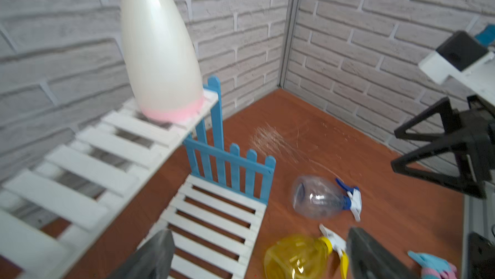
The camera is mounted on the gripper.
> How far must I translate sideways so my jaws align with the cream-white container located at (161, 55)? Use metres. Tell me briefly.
Looks like 0.101 m to the left.
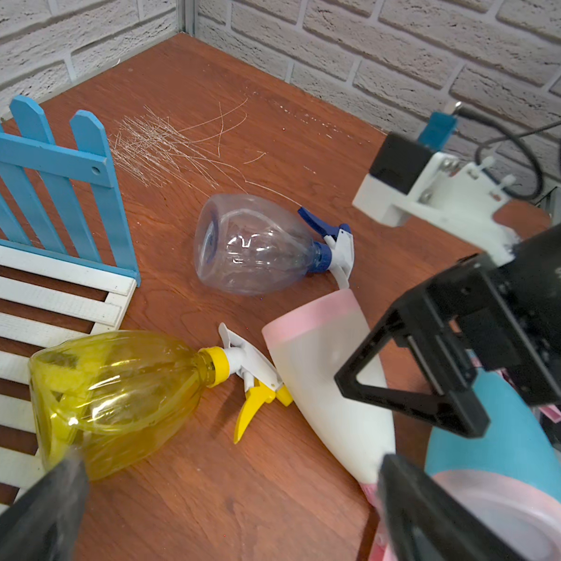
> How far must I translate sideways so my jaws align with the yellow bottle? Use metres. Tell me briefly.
Looks like 0.076 m to the left.
